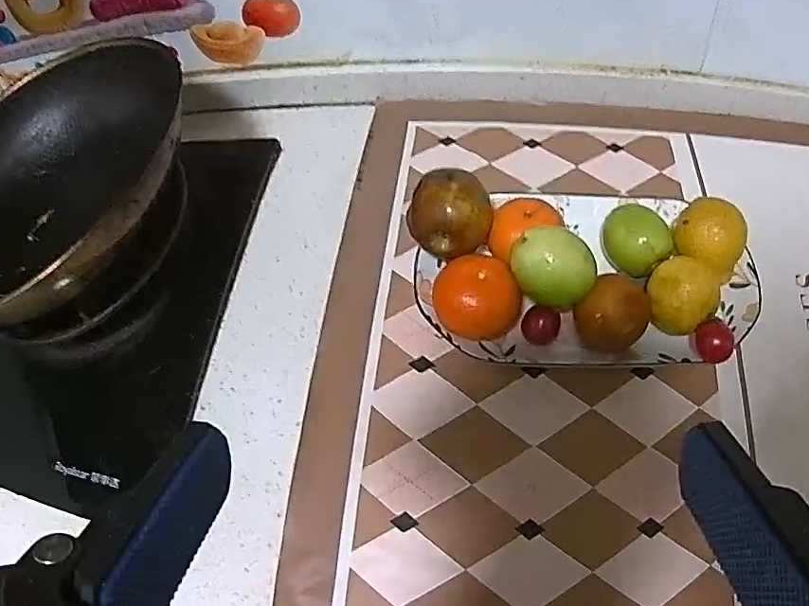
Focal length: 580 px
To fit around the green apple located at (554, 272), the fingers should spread 5.9 cm.
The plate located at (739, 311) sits 41.7 cm from the camera.
